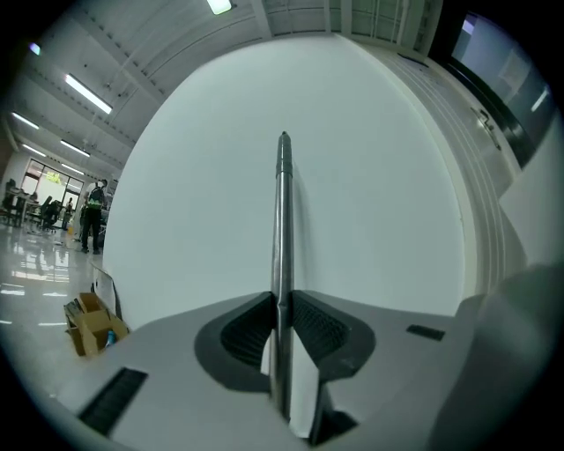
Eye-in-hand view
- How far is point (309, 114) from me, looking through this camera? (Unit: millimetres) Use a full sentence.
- The z-distance from the camera to point (309, 114) is 277 mm.
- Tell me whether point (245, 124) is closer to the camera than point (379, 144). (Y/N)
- N
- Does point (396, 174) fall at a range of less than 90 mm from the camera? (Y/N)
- N
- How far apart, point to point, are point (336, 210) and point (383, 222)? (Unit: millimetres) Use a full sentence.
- Between point (336, 210) and point (383, 222), the distance is 88 mm.
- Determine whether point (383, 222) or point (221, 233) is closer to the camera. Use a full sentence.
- In this photo, of point (383, 222) and point (221, 233), the one closer to the camera is point (383, 222).
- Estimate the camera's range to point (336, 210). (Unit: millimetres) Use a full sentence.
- The distance between the lens and point (336, 210) is 218 mm.
